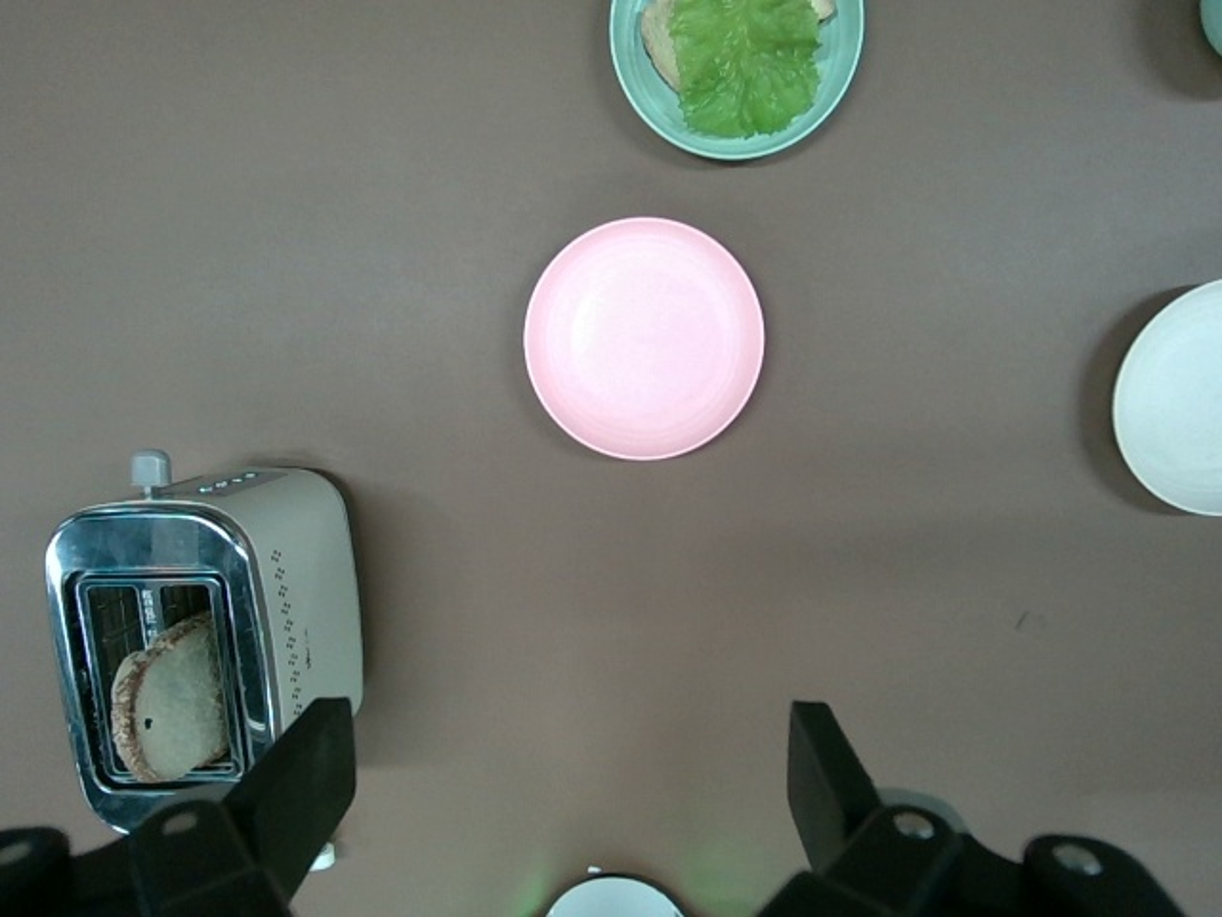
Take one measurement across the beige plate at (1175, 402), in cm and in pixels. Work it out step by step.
Real span ~ 16.0 cm
Edge pixels: (1166, 306), (1166, 501)
Apparent span = 501 - 306 = 195 px
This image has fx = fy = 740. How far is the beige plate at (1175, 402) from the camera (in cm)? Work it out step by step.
Distance = focal length * real span / apparent span = 740 * 16.0 / 195 = 60.7 cm
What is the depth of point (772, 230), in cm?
62.2
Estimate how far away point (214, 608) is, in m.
0.507
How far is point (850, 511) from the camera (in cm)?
65.5
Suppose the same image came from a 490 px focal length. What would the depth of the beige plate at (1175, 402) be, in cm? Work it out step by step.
Distance = focal length * real span / apparent span = 490 * 16.0 / 195 = 40.2 cm
